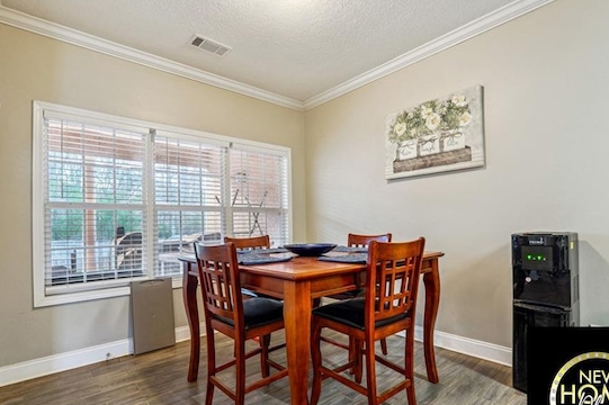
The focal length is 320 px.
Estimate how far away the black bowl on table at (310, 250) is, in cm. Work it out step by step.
Edge pixels: (283, 247), (335, 247)
Actual size ~ 35.2 cm
Apparent size = 335 - 283 = 52 px
Depth = focal length * actual size / apparent size = 320 * 35.2 / 52 = 216.6 cm
